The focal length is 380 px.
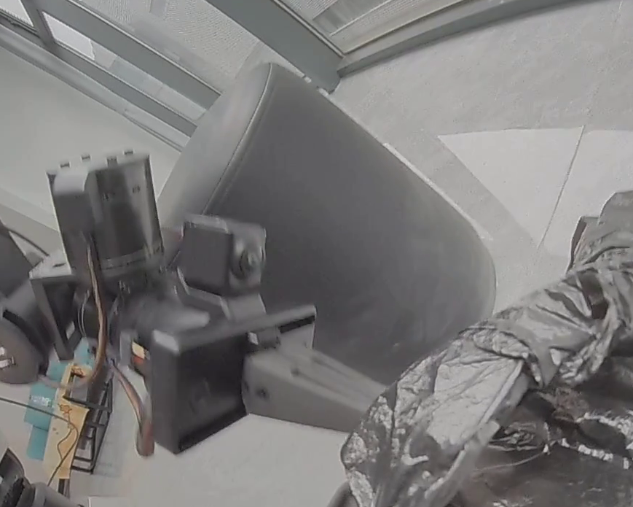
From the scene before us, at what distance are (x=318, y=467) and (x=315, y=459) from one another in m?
0.024

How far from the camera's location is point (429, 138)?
2.796 ft

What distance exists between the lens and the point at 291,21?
1.335 meters

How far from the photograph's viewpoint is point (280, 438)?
899mm

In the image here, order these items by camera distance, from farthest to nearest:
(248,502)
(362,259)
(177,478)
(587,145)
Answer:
1. (177,478)
2. (248,502)
3. (587,145)
4. (362,259)

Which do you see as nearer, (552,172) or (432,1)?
(552,172)

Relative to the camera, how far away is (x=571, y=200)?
48.6 centimetres

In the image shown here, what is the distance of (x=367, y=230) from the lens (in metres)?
0.336

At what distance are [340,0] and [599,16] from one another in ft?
2.772

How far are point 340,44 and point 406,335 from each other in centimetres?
135.9

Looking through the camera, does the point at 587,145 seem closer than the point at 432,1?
Yes

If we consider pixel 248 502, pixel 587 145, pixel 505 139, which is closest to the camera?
pixel 587 145

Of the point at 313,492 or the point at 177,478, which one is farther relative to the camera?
the point at 177,478

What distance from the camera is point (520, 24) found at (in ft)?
2.426

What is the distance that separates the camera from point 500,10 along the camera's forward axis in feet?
2.532

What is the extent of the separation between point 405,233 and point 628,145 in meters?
0.403

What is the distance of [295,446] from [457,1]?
1238mm

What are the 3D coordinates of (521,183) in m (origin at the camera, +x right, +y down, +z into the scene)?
(0.343, -0.123, 0.577)

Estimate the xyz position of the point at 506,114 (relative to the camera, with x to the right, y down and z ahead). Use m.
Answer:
(0.370, -0.284, 0.671)

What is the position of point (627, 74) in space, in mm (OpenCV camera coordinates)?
(502, -311, 466)

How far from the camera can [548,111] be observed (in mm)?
582

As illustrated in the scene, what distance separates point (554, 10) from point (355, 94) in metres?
0.777

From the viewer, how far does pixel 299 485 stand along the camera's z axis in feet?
2.518
